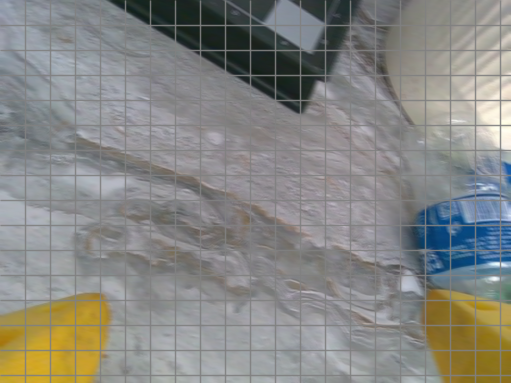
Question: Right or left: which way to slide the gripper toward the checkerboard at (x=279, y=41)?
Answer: right

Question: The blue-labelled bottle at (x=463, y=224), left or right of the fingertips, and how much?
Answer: right by 0.132 m

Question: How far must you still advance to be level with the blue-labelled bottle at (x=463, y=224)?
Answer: 0.109 m

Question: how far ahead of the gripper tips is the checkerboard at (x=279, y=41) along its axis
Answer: 0.177 m

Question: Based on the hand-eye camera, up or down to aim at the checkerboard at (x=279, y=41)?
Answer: up

